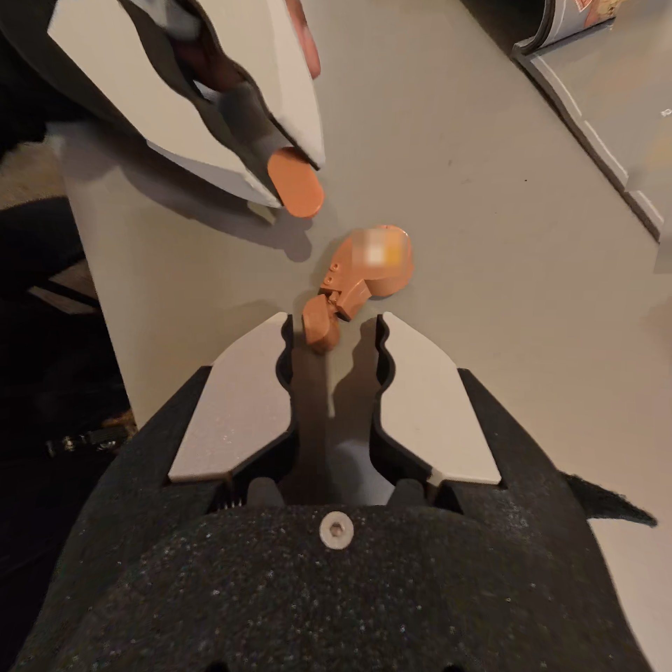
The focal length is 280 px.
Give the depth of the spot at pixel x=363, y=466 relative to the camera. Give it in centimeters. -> 13.9 cm
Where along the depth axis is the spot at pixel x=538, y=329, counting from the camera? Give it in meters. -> 0.151 m
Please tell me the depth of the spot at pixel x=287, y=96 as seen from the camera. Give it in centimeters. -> 9.6 cm
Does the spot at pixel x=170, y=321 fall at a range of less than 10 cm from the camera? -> no
